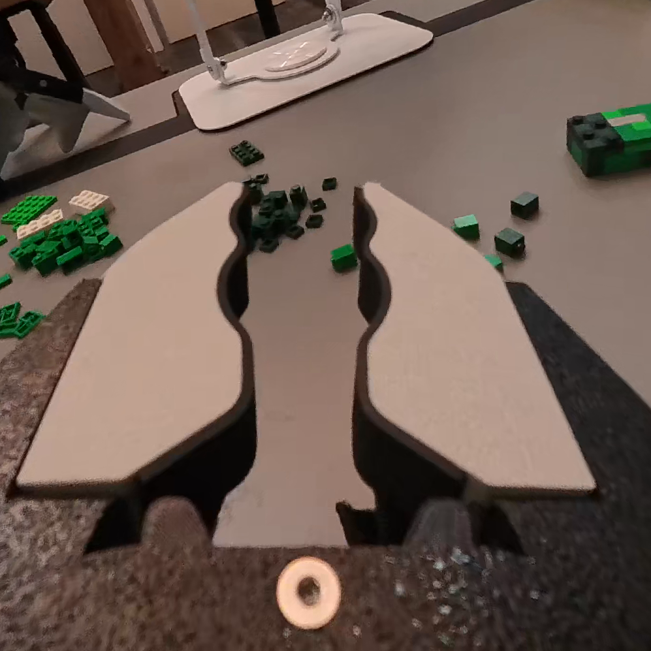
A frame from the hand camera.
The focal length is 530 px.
Operator: Which is closer to the camera if you compare point (623, 310) and point (406, 305)?
[1] point (623, 310)
[2] point (406, 305)
Robot: 2
Operator: Which is closer to the camera if you compare point (484, 246) and point (172, 382)?
[1] point (484, 246)
[2] point (172, 382)
Robot: 2
Operator: Which is closer to the camera if you compare point (587, 461) and point (621, 177)?
[1] point (587, 461)
[2] point (621, 177)
Robot: 1
Operator: What's the depth of point (588, 148) in this frame?
[1] 4.8 centimeters
[2] 14.1 centimeters
[3] 24.2 centimeters
[4] 8.2 centimeters
Robot: 3
Operator: Estimate how far point (172, 382) lies from point (484, 246) in the physical scene.
[1] 71.3 centimeters
[2] 37.2 centimeters
[3] 19.4 centimeters
Robot: 3
Operator: Measure the straight-line distance from point (587, 461) to point (621, 177).
[1] 11.0 centimeters
[2] 22.6 centimeters
Robot: 2
Operator: Could you tell me how far apart point (588, 148) and point (623, 310) really are?
[1] 4.5 centimeters
[2] 9.0 centimeters
Robot: 2
